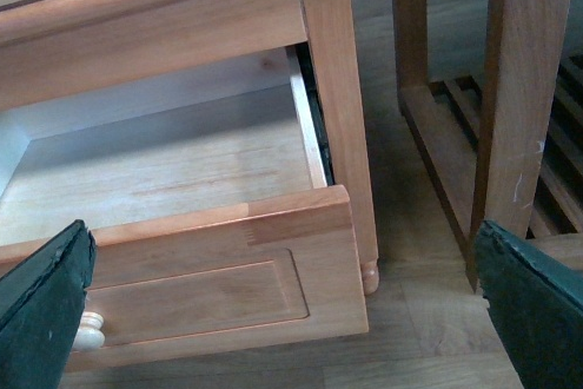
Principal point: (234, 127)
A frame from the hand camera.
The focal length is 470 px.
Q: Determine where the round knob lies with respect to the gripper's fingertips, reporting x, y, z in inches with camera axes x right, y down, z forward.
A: -4.1, 4.6, 8.1
